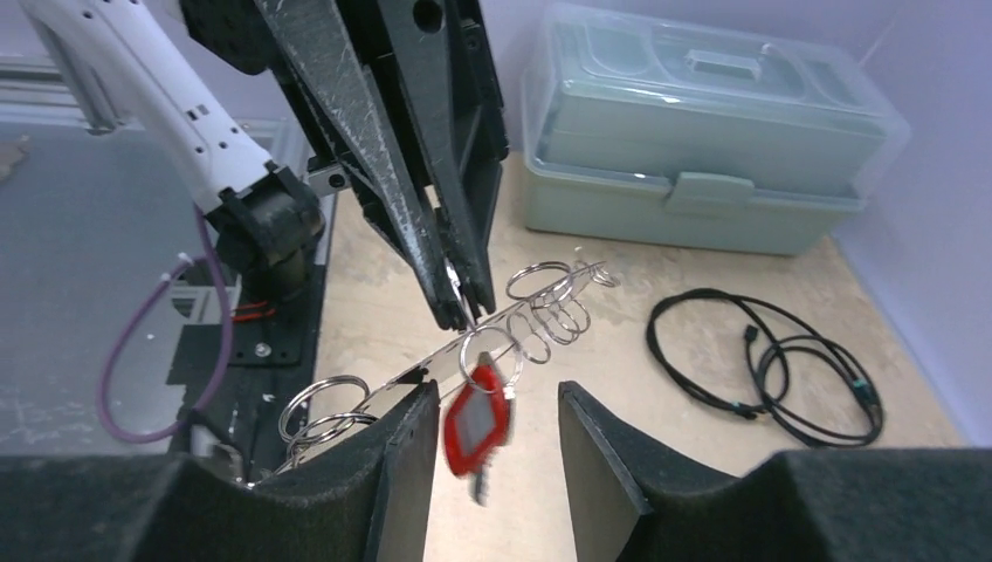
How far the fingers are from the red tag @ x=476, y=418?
1.9 cm

